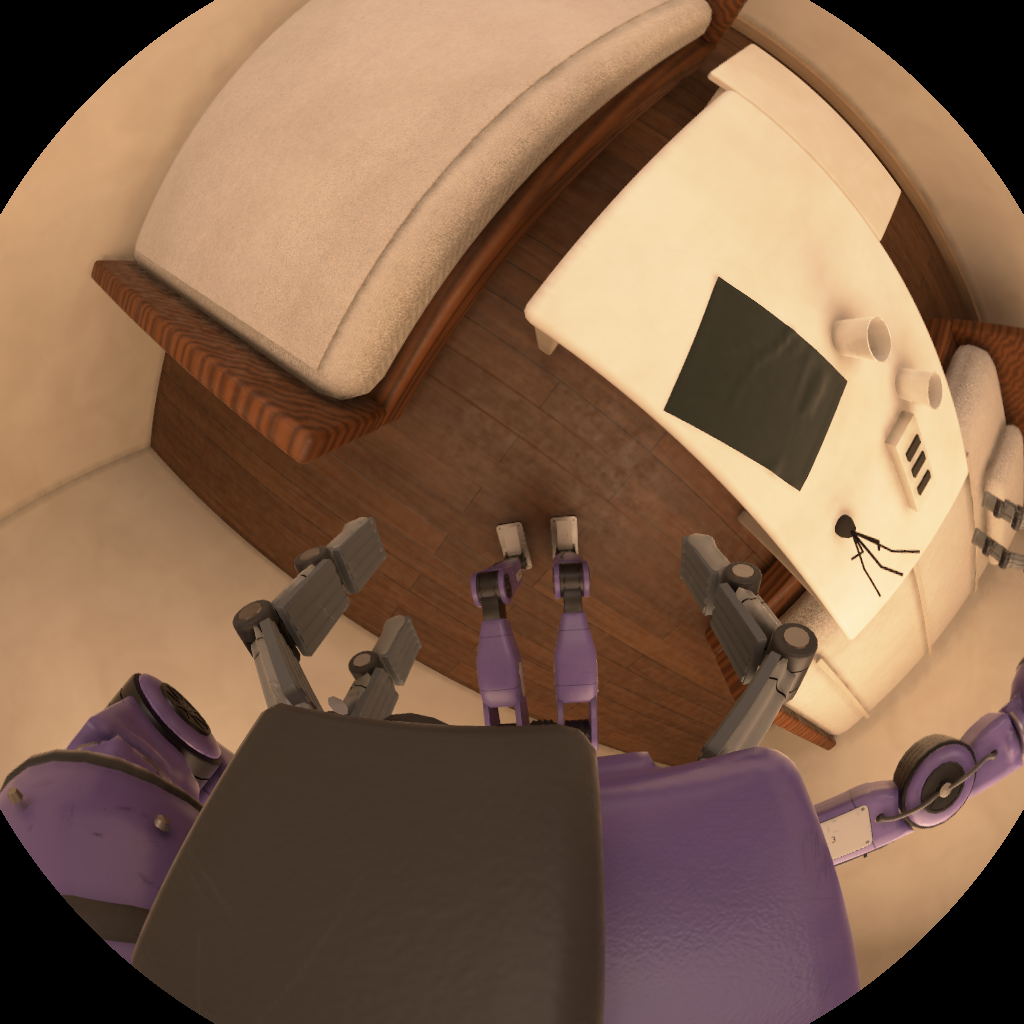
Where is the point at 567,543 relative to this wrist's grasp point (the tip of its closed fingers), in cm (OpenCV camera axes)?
(19.6, 9.0, 116.1)

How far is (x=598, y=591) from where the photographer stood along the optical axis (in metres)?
1.443

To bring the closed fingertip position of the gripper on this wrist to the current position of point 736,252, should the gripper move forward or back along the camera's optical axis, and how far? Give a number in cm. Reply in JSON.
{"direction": "forward", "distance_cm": 18.8}

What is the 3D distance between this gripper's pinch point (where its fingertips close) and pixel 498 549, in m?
1.257

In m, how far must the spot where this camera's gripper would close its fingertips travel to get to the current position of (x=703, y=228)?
0.525

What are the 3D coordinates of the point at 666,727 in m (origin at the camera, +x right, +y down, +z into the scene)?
(0.979, 1.366, 1.830)

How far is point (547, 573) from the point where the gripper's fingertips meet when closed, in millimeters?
1301

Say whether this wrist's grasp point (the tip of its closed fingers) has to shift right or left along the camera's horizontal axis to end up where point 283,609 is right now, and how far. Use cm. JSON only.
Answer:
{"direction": "left", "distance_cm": 7.7}

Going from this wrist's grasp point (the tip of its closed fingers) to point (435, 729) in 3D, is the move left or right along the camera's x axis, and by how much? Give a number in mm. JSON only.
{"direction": "left", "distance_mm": 16}

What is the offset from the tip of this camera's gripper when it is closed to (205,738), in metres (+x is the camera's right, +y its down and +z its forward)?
(-0.237, 0.140, 0.004)

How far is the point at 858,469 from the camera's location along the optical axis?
1.425 feet

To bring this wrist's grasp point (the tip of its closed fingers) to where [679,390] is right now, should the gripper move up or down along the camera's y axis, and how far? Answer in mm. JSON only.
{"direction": "up", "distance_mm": 193}

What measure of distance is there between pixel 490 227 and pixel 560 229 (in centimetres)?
31.0

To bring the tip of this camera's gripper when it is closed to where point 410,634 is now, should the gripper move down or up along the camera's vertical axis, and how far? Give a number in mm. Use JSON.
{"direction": "down", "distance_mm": 32}

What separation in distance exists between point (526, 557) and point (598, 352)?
102.8 centimetres

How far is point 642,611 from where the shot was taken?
4.823 feet

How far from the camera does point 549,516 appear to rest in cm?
132.8

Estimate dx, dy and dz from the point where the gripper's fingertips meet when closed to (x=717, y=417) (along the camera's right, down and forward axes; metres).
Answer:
(0.284, -0.162, 0.289)

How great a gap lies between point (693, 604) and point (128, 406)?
307.0cm

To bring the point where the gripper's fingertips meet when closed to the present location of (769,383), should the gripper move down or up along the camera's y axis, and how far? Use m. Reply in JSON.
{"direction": "up", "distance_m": 0.218}
